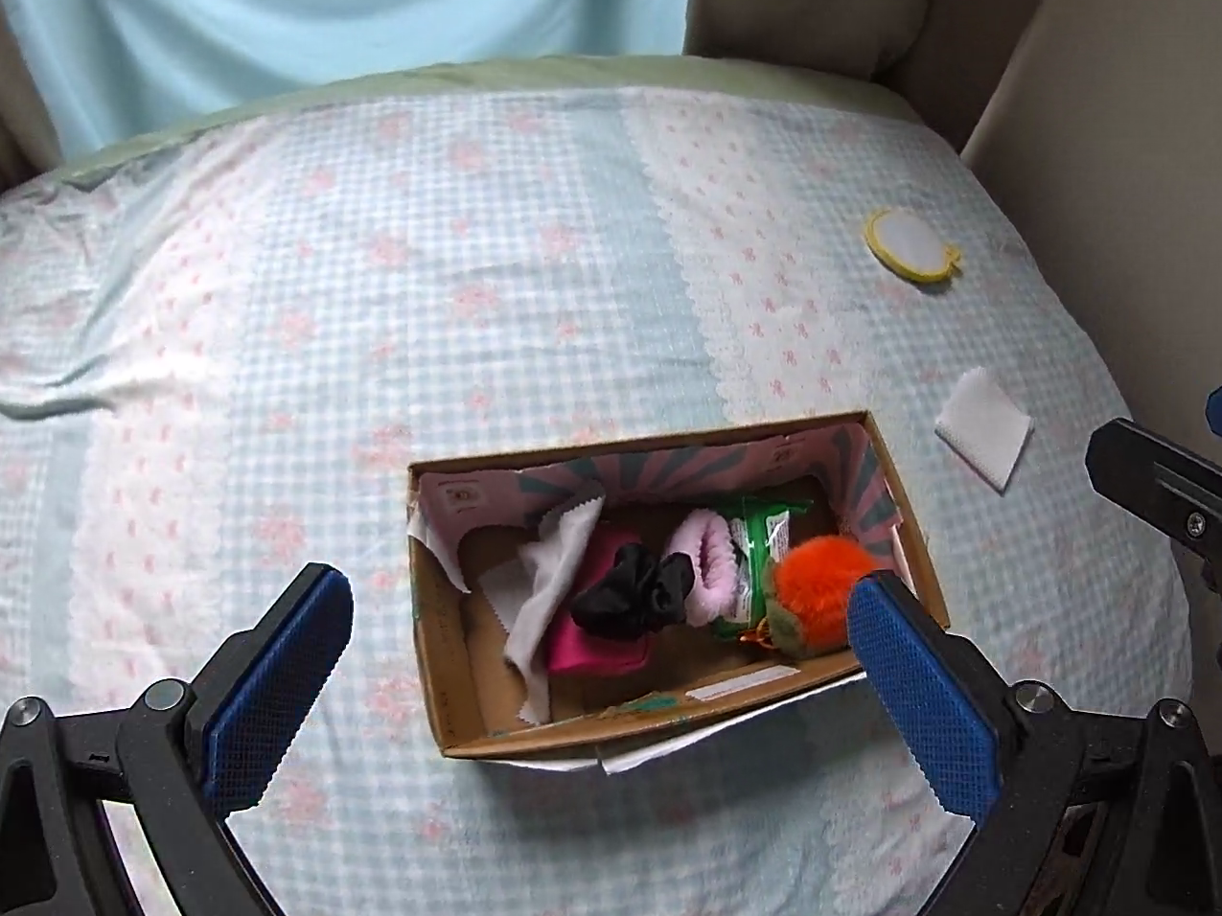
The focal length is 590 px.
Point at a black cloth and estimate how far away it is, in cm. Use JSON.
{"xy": [641, 597], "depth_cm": 34.2}
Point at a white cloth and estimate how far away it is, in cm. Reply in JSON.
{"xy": [982, 424], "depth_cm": 49.8}
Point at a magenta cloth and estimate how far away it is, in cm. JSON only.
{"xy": [572, 649], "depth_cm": 34.3}
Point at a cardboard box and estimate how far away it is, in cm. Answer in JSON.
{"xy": [476, 511], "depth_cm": 39.2}
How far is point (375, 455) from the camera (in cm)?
44.1
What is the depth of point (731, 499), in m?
0.427
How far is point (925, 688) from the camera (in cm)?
7.6
